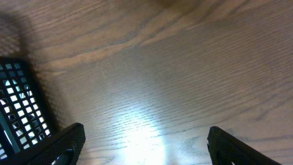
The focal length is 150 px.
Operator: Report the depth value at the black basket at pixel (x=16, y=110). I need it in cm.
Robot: ~21.4cm
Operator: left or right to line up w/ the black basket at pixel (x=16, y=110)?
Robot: left
